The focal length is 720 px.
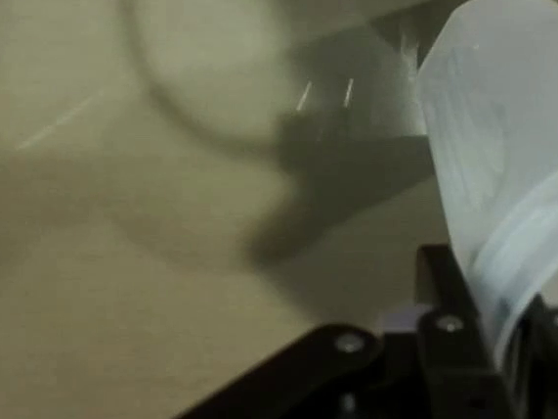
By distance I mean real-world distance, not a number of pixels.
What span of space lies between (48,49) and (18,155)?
5.9cm

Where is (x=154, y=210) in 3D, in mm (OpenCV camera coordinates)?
(-63, 1, 375)

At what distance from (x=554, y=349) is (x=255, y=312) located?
283 mm

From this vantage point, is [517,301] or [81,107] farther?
[81,107]

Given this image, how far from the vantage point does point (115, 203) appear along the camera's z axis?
0.377 m

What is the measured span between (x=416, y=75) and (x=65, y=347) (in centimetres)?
25.2

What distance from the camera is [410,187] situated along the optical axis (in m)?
0.346

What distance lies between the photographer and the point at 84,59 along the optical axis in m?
0.347

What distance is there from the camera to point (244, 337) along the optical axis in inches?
15.76

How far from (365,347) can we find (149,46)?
251 millimetres

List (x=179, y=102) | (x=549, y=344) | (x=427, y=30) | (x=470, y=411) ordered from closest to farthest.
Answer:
(x=470, y=411) → (x=549, y=344) → (x=427, y=30) → (x=179, y=102)

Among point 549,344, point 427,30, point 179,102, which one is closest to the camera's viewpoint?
point 549,344

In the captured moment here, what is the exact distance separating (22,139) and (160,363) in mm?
144

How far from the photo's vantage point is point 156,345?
41.2cm

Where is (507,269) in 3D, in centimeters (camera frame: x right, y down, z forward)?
(4.5, 1.2, 13.7)

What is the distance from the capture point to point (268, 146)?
34.9cm

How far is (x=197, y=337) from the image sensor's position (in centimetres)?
40.5

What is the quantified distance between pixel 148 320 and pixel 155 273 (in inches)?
1.25

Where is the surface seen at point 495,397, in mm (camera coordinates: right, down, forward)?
(30, 26, 96)

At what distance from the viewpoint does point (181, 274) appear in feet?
1.277

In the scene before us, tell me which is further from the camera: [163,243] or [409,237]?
[163,243]

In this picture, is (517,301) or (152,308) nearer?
(517,301)

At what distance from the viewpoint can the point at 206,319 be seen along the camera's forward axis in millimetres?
399
